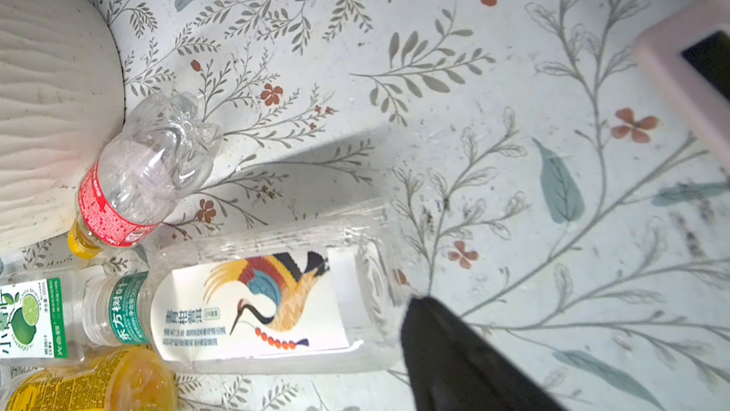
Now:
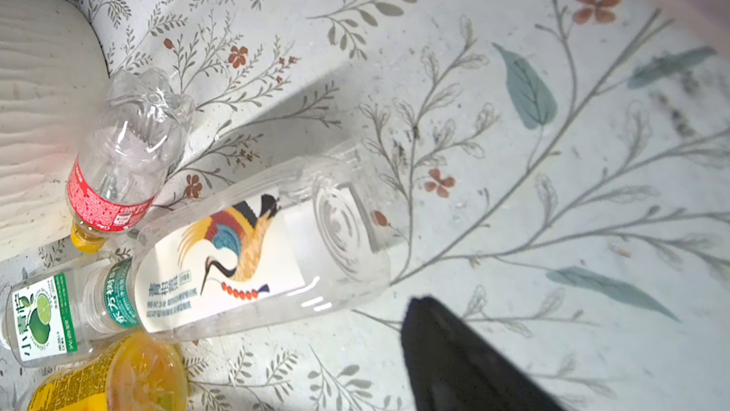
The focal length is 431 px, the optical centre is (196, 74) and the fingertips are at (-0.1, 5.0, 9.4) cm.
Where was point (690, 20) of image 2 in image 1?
[729, 166]
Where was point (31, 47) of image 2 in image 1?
[56, 49]
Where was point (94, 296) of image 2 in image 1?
[96, 308]
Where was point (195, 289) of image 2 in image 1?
[224, 327]
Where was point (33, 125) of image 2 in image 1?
[52, 130]
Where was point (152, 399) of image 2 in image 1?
out of view
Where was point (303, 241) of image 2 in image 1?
[348, 303]
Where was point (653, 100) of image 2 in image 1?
[672, 219]
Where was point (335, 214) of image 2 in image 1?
[368, 273]
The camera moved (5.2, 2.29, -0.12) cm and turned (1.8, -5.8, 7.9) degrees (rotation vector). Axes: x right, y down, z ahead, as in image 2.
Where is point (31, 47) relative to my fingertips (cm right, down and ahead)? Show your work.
In image 1: (56, 49)
Lens distortion: small
Corrected for the turn = (56, 49) rotated by (-1.8, 5.8, -7.9) degrees = (102, 79)
Disparity in x = 102 - 31 = 71 px
Pixels from centre = 102 - 196 = -94 px
Depth = (focal length * move right - pixels from centre * move ahead) / disparity = (431 * 5.2 - (-94) * (-0.12)) / 71 = (2241.2 - 11.28) / 71 = 2229.92 / 71 = 31.4 cm
Right of the camera = (x - centre x) * depth / focal length = (31 - 196) * 31.4 / 431 = -12.0 cm
Down from the camera = (y - centre y) * depth / focal length = (47 - 74) * 31.4 / 431 = -2.0 cm
From the fingertips = (right, down, depth) - fingertips = (-12.0, -2.0, 31.4) - (-0.1, 5.0, 9.4) = (-11.9, -7.0, 22.0) cm
Between the fingers? no
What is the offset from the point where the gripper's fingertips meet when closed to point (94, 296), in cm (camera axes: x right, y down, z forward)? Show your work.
In image 1: (96, 308)
Lens distortion: small
Corrected for the turn = (96, 308) rotated by (-1.8, 5.8, -7.9) degrees = (173, 331)
Disparity in x = 173 - 94 = 79 px
Pixels from centre = 173 - 196 = -23 px
Depth = (focal length * move right - pixels from centre * move ahead) / disparity = (431 * 5.2 - (-23) * (-0.12)) / 79 = (2241.2 - 2.76) / 79 = 2238.44 / 79 = 28.3 cm
Right of the camera ~ -6.7 cm
Down from the camera ~ 13.6 cm
From the fingertips = (right, down, depth) - fingertips = (-6.7, 13.6, 28.3) - (-0.1, 5.0, 9.4) = (-6.6, 8.6, 18.9) cm
Between the fingers? no
